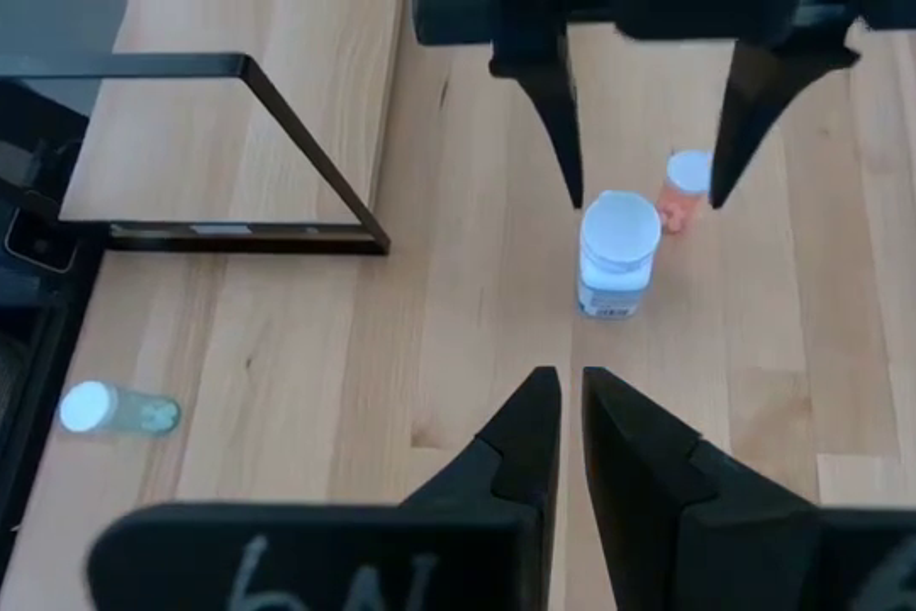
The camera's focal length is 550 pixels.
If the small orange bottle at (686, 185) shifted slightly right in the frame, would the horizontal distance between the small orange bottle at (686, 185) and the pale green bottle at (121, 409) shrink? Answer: no
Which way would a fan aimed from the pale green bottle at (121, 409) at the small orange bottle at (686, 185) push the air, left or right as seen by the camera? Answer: right
